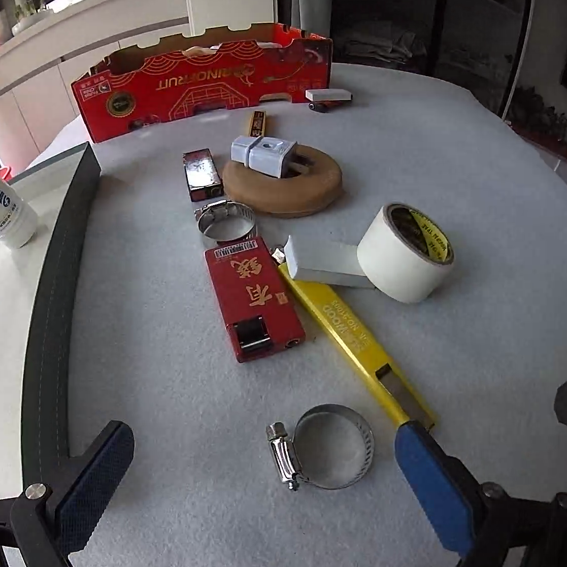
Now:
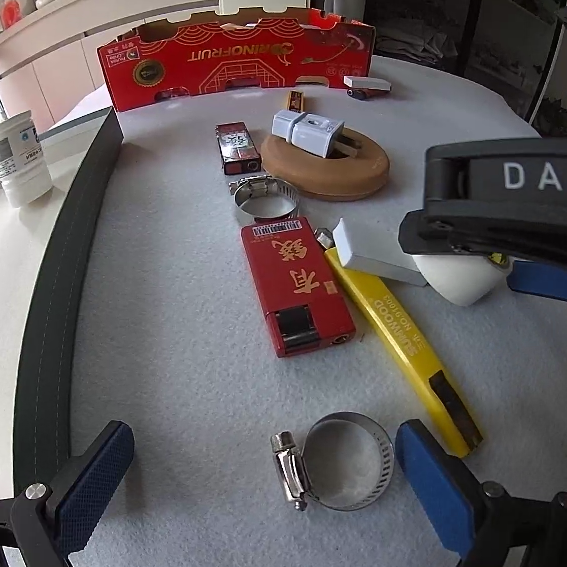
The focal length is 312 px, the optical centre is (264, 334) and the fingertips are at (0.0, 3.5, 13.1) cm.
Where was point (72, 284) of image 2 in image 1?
[63, 310]
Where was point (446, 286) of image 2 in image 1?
[394, 285]
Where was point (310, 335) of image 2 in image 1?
[264, 341]
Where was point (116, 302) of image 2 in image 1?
[101, 324]
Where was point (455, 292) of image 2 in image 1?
[403, 290]
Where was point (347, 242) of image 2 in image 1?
[294, 258]
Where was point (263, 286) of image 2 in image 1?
[224, 301]
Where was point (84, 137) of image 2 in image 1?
[65, 172]
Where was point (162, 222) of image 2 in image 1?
[137, 249]
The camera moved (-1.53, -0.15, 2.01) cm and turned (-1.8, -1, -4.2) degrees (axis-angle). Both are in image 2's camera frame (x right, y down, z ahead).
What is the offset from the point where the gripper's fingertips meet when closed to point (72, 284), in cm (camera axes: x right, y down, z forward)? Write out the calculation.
In image 1: (63, 310)
Lens distortion: too large to triangulate
Estimated depth ~ 13.2 cm
Right of the camera ~ -9.4 cm
Down from the camera ~ -2.5 cm
Offset = (right, down, depth) - fingertips = (-9.4, -2.5, 13.2) - (0.0, 3.5, 13.1) = (-9.4, -6.0, 0.1) cm
Between the fingers? no
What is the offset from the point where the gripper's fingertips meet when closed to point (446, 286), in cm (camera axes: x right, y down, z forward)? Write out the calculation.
In image 1: (394, 285)
Lens distortion: too large to triangulate
Estimated depth ~ 12.1 cm
Right of the camera ~ 8.1 cm
Down from the camera ~ -2.2 cm
Offset = (right, down, depth) - fingertips = (8.1, -2.2, 12.1) - (0.0, 3.5, 13.1) = (8.1, -5.7, -1.0) cm
Between the fingers? no
